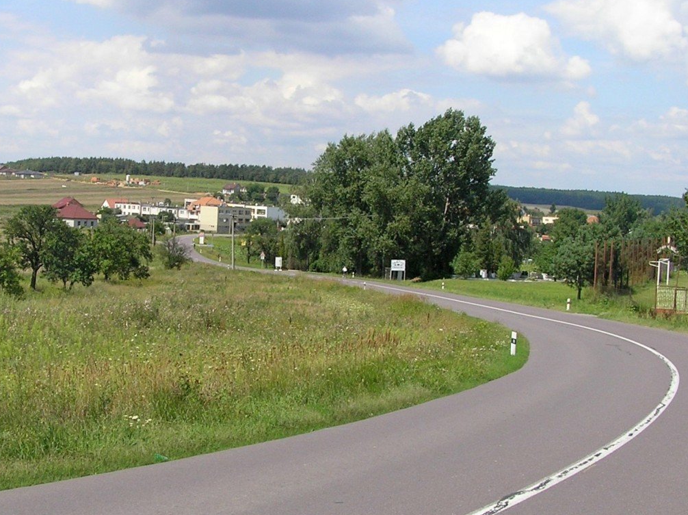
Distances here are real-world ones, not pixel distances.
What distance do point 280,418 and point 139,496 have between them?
13.8ft

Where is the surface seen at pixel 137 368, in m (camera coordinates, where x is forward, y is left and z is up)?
(12.76, 3.20, -1.71)

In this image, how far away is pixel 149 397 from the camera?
1147 cm

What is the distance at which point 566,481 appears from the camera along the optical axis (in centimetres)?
883

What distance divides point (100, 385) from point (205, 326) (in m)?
14.9

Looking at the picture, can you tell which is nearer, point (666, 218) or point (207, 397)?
point (207, 397)

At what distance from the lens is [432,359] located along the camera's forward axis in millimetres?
19105

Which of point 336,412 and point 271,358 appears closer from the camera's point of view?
point 336,412

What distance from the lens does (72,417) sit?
10229 mm

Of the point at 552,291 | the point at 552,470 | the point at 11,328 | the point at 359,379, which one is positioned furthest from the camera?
the point at 552,291

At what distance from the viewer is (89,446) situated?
939 centimetres

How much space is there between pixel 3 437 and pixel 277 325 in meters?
18.1

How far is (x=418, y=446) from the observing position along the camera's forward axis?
10.4 metres

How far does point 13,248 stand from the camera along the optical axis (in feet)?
173

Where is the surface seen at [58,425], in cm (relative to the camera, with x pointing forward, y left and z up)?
(987, 343, -202)

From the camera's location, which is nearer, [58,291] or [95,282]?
[58,291]

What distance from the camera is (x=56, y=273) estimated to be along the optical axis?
195ft

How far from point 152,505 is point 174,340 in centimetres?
1326

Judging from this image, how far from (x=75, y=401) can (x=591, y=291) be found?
4852 cm

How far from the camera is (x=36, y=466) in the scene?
28.0 feet

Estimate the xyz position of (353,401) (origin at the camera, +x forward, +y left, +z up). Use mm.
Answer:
(13735, -145, -2356)

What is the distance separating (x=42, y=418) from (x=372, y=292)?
4655cm

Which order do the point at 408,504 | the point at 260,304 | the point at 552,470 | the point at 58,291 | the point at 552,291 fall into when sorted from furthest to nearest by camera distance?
the point at 552,291 > the point at 58,291 > the point at 260,304 > the point at 552,470 > the point at 408,504
